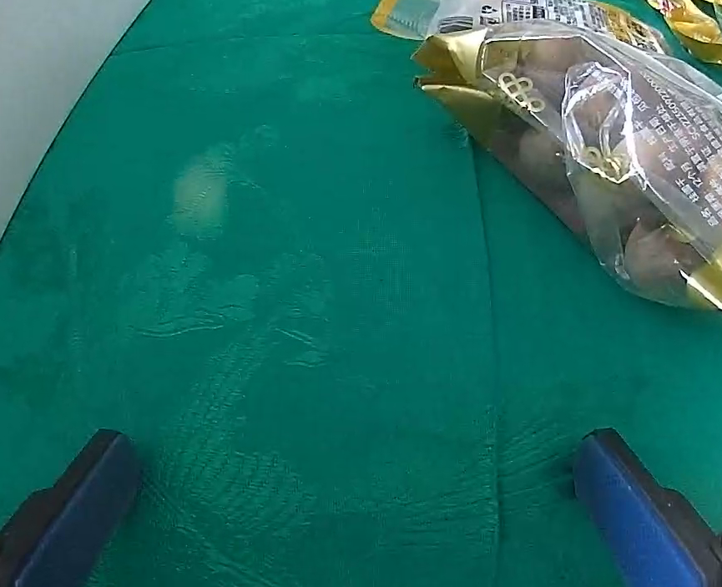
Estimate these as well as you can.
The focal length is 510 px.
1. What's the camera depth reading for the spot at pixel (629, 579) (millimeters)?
77 millimeters
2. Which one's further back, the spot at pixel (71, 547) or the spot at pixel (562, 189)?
the spot at pixel (562, 189)
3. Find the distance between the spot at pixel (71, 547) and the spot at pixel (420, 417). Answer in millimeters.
81 millimeters
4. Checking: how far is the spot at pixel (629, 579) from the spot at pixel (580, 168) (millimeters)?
94 millimeters
